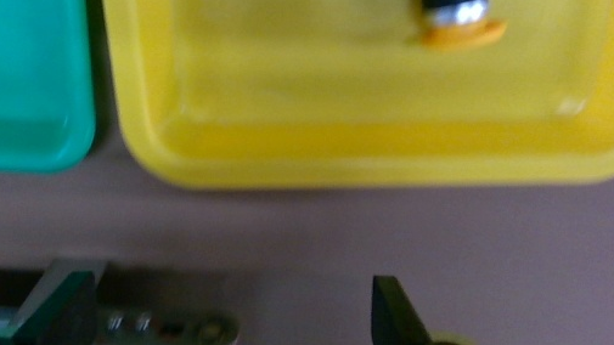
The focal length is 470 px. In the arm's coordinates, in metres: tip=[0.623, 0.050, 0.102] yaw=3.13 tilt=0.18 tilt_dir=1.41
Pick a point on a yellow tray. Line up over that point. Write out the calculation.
Yellow tray: at (272, 66)
Spot straight below the gripper: (250, 189)
Gap right in the picture ≈ 0.011 m
Gap up in the picture ≈ 0.058 m
Picture right, in the arm's axes = (cos(yaw), sin(yaw)) = (cos(3.13), sin(3.13)) = (-1.000, 0.012)
Picture up, in the arm's axes = (-sin(yaw), cos(yaw)) = (-0.012, -1.000)
Move = gap right * picture right + gap up * picture up = 0.011 * (-1.000, 0.012) + 0.058 * (-0.012, -1.000) = (-0.012, -0.058) m
New position = tip + move = (0.623, 0.050) + (-0.012, -0.058) = (0.611, -0.008) m
Distance to move = sqrt((-0.012)^2 + (-0.058)^2) = 0.059 m
Lined up before moving (within 0.02 m)? 0.059 >= 0.02, so no
